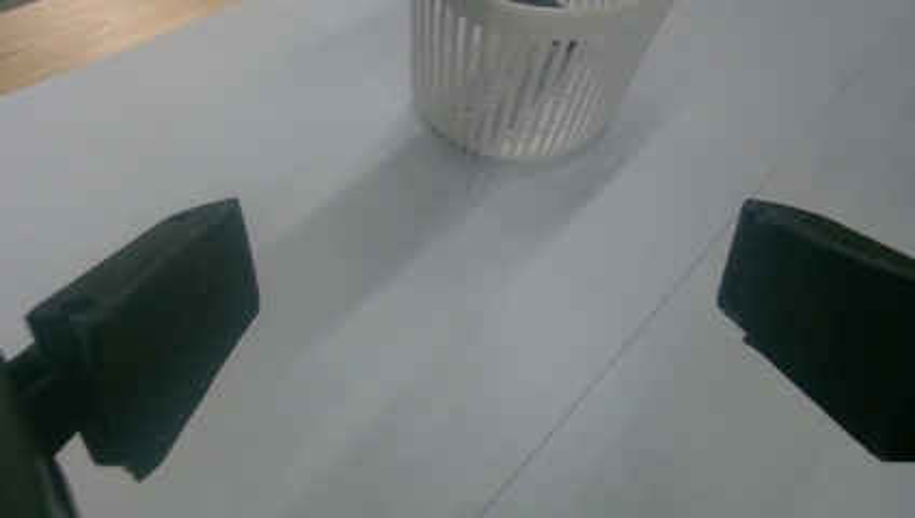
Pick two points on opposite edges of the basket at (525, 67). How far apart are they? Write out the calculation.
Actual span ≈ 10.6 cm
Edges: (413, 80), (631, 80)
Span in the image = 631 - 413 = 218 px
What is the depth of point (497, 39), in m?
0.178
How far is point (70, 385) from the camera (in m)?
0.054
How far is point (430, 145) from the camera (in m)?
0.250
